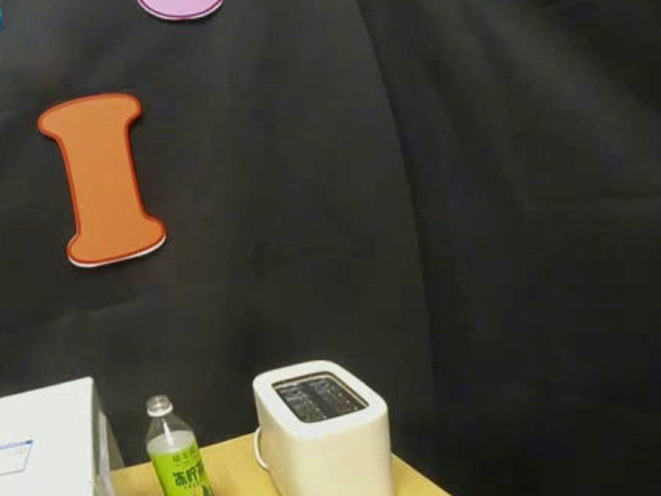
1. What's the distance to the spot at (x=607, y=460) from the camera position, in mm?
694 millimetres
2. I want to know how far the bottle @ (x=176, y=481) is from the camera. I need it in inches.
19.1 inches
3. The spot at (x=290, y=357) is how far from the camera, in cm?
89.8 centimetres
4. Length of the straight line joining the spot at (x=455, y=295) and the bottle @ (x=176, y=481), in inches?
26.4 inches
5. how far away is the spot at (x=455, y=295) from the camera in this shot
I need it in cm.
96.7 centimetres
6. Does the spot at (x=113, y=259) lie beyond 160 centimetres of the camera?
No
